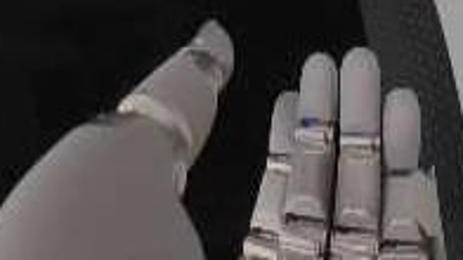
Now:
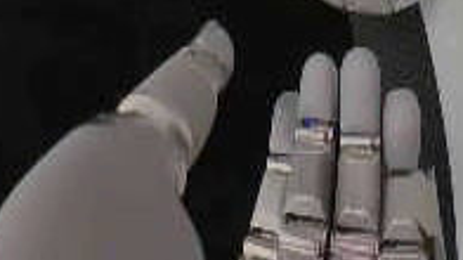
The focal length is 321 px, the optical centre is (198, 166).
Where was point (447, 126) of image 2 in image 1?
[460, 58]
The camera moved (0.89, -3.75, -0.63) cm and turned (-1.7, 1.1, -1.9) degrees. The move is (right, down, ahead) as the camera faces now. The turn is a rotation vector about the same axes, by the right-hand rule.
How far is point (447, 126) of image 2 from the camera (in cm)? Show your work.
Match in image 1: (460, 58)
Lens distortion: too large to triangulate
Estimated depth ≈ 18.6 cm
